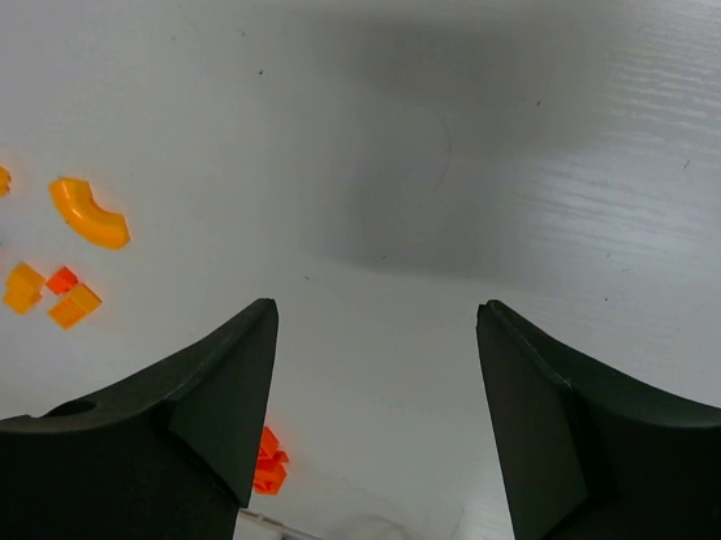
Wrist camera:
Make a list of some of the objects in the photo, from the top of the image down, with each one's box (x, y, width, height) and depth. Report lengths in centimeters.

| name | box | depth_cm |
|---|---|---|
| orange curved tube | [49, 178, 81, 72] | 24.8 |
| orange toy block | [5, 263, 39, 34] | 29.3 |
| orange toy block | [47, 267, 31, 28] | 28.7 |
| orange toy block | [48, 284, 54, 47] | 28.6 |
| orange toy block | [3, 291, 39, 24] | 30.3 |

